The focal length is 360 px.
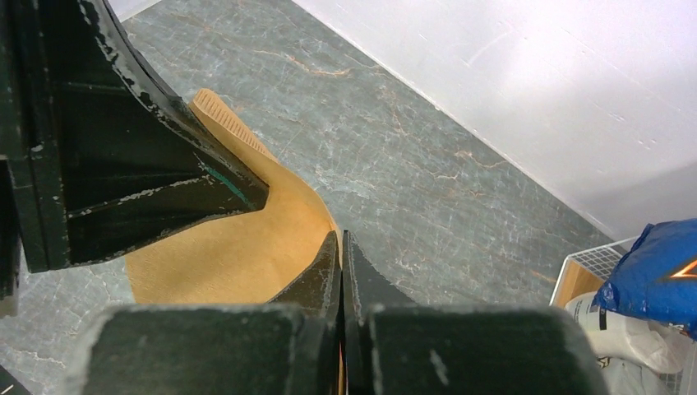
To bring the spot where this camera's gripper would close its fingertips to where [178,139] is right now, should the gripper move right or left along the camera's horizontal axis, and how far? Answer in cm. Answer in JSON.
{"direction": "left", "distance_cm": 5.2}

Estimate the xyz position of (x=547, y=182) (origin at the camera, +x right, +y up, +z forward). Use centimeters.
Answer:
(37.5, 3.0, 65.9)

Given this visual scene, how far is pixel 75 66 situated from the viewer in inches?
3.24

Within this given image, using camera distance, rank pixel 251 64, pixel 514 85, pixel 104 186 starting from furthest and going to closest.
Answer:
pixel 251 64 > pixel 514 85 > pixel 104 186

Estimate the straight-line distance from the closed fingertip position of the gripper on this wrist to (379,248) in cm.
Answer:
40.5

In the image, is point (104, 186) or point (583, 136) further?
point (583, 136)

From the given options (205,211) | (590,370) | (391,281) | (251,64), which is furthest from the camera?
(251,64)

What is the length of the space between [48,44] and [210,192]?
70 millimetres

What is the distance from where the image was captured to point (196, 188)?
13.1cm

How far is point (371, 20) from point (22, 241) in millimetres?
658

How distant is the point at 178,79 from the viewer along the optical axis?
1.924 feet

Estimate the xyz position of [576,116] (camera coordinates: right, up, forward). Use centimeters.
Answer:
(35.4, 12.6, 54.3)

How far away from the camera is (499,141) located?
0.661 meters

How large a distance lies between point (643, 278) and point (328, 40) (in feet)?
2.024

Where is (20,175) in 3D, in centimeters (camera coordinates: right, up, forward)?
(-7.7, 0.5, 8.3)

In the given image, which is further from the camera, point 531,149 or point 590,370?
point 531,149

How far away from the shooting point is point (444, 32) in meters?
0.578

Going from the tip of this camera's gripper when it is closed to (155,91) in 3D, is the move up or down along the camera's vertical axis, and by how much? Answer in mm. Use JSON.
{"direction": "up", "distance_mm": 49}

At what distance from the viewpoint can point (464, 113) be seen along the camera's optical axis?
66.4cm

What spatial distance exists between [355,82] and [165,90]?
58.1cm

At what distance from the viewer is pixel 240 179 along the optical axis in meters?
0.142

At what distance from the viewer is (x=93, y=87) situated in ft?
0.286

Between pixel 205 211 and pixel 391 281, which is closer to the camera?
pixel 205 211

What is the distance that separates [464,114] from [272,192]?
587 millimetres

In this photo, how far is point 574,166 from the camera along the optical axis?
60.2cm

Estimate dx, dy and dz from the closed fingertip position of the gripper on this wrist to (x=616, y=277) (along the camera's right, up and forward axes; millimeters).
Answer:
(304, -72, 243)

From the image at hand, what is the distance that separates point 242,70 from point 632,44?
572mm
